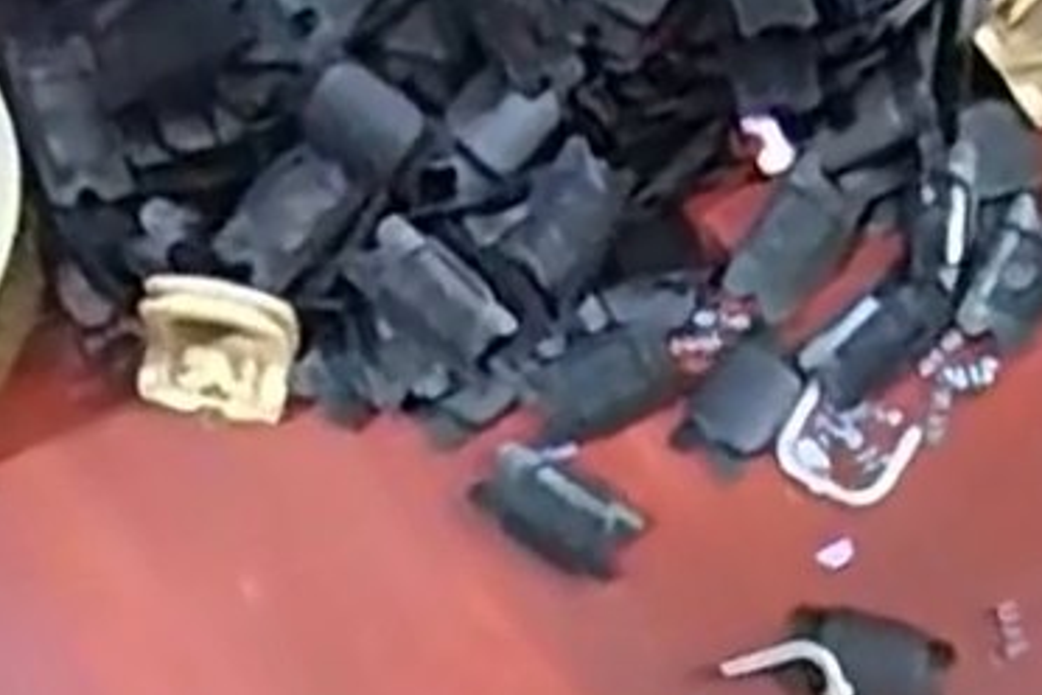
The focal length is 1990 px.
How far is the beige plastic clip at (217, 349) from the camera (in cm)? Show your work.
Endpoints: (141, 345), (300, 345)
True size: about 2.3 cm
Size in pixels = 300 - 141 = 159 px
Depth = focal length * true size / size in pixels = 1990 * 2.3 / 159 = 28.8 cm
